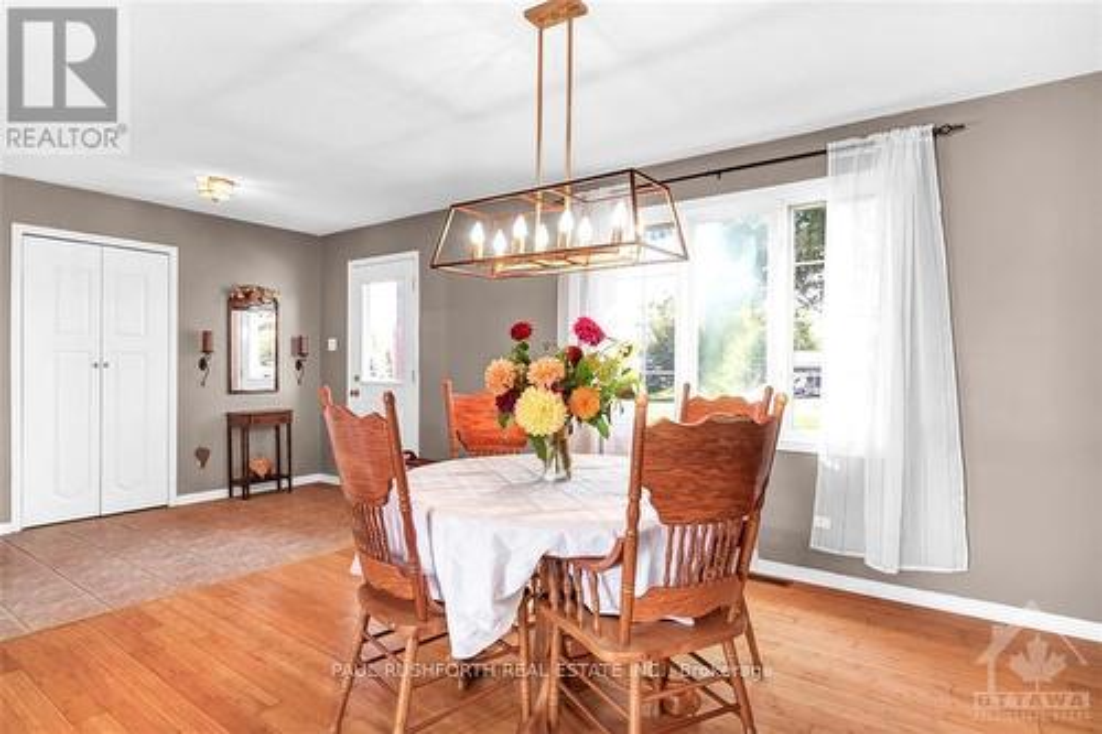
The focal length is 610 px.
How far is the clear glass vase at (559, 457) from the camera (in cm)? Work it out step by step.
Endpoints: (565, 428), (565, 480)
Real size ~ 19.5 cm
Apparent size = 480 - 428 = 52 px
Distance from the camera = focal length * real size / apparent size = 610 * 19.5 / 52 = 228.8 cm
